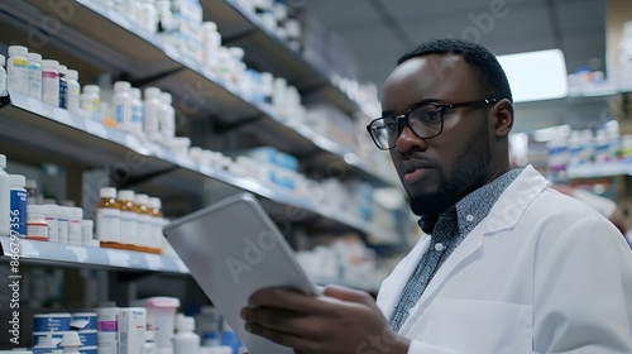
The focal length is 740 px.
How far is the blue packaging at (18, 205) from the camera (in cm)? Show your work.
Edge pixels: (18, 174), (19, 236)
Actual size ≈ 17.0 cm
Size in pixels = sqrt((19 - 18)^2 + (236 - 174)^2) = 62 px
Depth = focal length * actual size / size in pixels = 740 * 17.0 / 62 = 202.9 cm
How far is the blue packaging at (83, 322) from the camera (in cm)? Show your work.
Edge pixels: (70, 323), (97, 322)
Actual size ≈ 8.4 cm
Size in pixels = sqrt((97 - 70)^2 + (323 - 322)^2) = 27 px
Depth = focal length * actual size / size in pixels = 740 * 8.4 / 27 = 230.2 cm
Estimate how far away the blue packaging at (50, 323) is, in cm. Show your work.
Edge pixels: (33, 322), (70, 322)
Actual size ≈ 10.6 cm
Size in pixels = 70 - 33 = 37 px
Depth = focal length * actual size / size in pixels = 740 * 10.6 / 37 = 212.0 cm
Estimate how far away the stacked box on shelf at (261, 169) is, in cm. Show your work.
Edge pixels: (229, 154), (300, 177)
Actual size ≈ 39.2 cm
Size in pixels = sqrt((300 - 229)^2 + (177 - 154)^2) = 75 px
Depth = focal length * actual size / size in pixels = 740 * 39.2 / 75 = 386.8 cm
